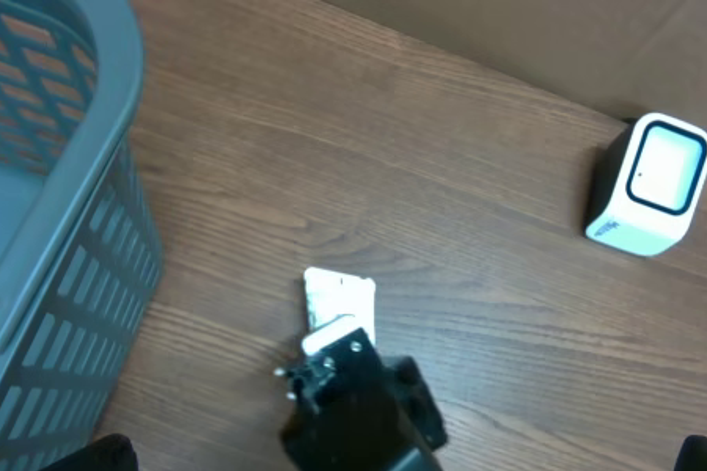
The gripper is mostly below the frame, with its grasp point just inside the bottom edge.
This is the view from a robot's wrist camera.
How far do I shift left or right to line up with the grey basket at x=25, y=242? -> Left: 14.3 cm
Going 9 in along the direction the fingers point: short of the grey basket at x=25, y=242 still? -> No
